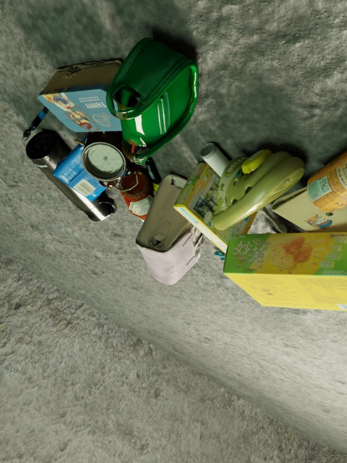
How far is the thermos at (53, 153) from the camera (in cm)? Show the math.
Edge pixels: (34, 135), (104, 218)
Real span across the view ≈ 22.0 cm
Span in pixels = sqrt((104 - 34)^2 + (218 - 135)^2) = 109 px
Focal length ≈ 590 px
Depth = focal length * real span / span in pixels = 590 * 22.0 / 109 = 119.1 cm
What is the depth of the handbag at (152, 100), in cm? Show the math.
Edge pixels: (187, 57), (127, 158)
Real span across the view ≈ 14.2 cm
Span in pixels = sqrt((187 - 127)^2 + (158 - 57)^2) = 117 px
Depth = focal length * real span / span in pixels = 590 * 14.2 / 117 = 71.6 cm
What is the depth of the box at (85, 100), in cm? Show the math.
Edge pixels: (38, 97), (121, 60)
Real span across the view ≈ 13.0 cm
Span in pixels = sqrt((121 - 38)^2 + (97 - 60)^2) = 91 px
Depth = focal length * real span / span in pixels = 590 * 13.0 / 91 = 84.3 cm
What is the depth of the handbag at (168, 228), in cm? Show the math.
Edge pixels: (186, 179), (148, 268)
Real span across the view ≈ 17.5 cm
Span in pixels = sqrt((186 - 148)^2 + (268 - 179)^2) = 97 px
Depth = focal length * real span / span in pixels = 590 * 17.5 / 97 = 106.4 cm
